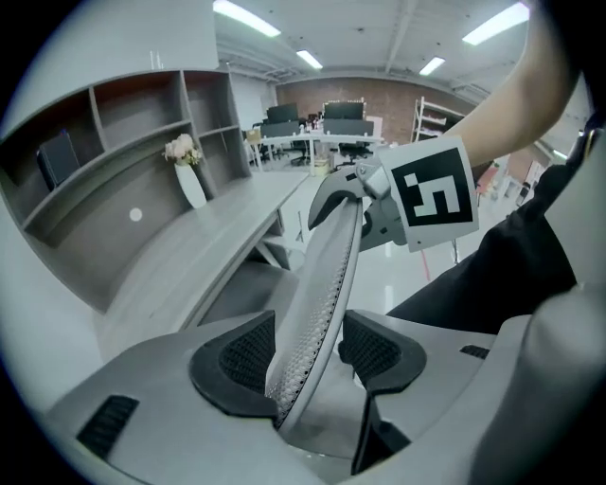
Tell me how far into the scene point <277, 233> sits, measured from the camera. Give it in meters. Format: JSON Answer: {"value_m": 0.60}
For this image, determine the depth of point <418, 152>. Give it in meters. Format: JSON Answer: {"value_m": 0.08}
Say the depth of point <387, 125>. Give it in meters. Format: JSON Answer: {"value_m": 3.17}
Find the distance between point <243, 125> and the camera. Give it in meters. Format: JSON Answer: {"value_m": 3.06}
Depth of point <433, 206> from the viewer, in meters? Format: JSON Answer: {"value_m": 0.09}
Report the point-to-point distance between point <243, 125> and point <418, 152>. Give it in meters. Format: JSON Answer: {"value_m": 4.64}
How far away from the viewer does point <248, 141> sit, in meters? Format: JSON Answer: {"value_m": 2.38}
Find the distance between point <335, 155> and the camera. Give it in meters. Format: JSON Answer: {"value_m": 2.88}
